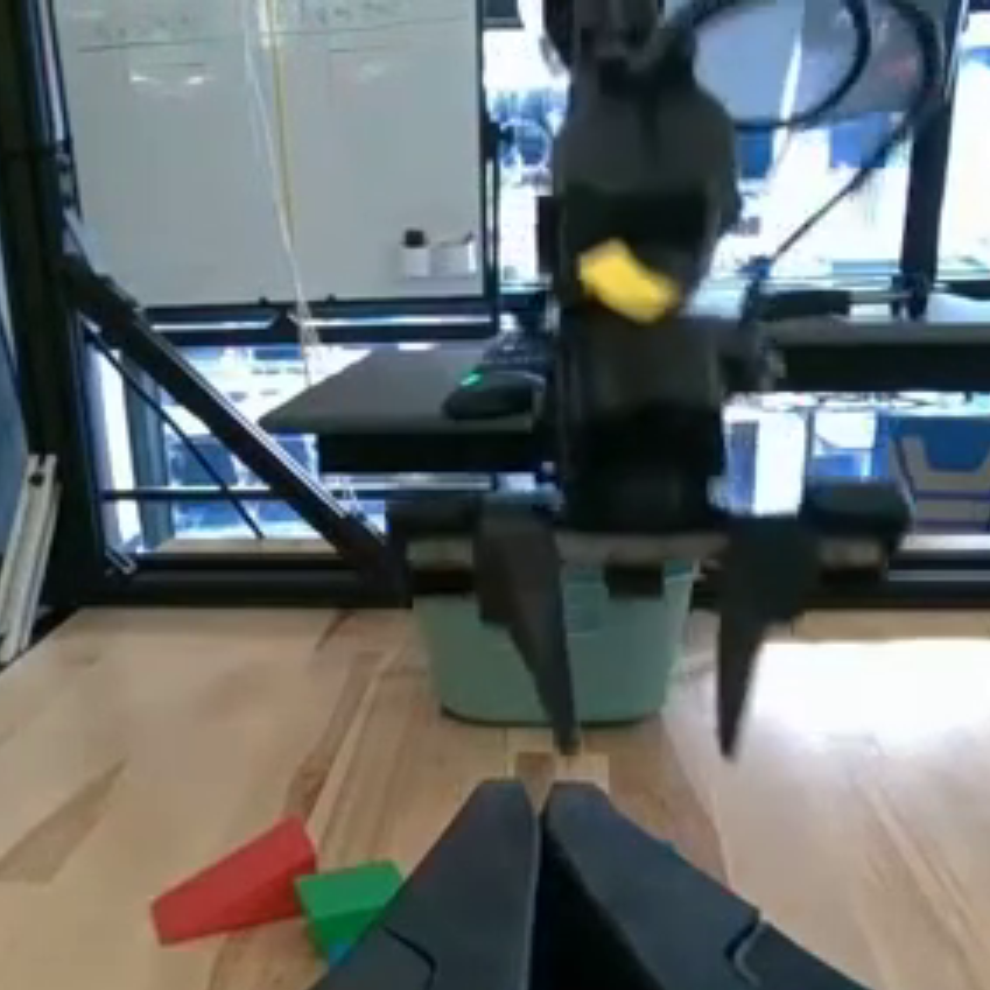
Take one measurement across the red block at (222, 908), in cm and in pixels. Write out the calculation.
Physical size ≈ 6.3 cm
Endpoints: (167, 943), (313, 854)
Apparent size = √((313 - 167)² + (943 - 854)²) = 171 px
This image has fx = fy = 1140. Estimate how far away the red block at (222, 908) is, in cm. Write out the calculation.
Depth = focal length · physical size / apparent size = 1140 · 6.3 / 171 = 42.0 cm
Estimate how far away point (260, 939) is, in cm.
42.0
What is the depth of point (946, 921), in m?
0.418
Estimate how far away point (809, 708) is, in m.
0.602
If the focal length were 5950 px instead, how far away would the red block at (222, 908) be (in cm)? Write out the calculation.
Depth = focal length · physical size / apparent size = 5950 · 6.3 / 171 = 219.2 cm
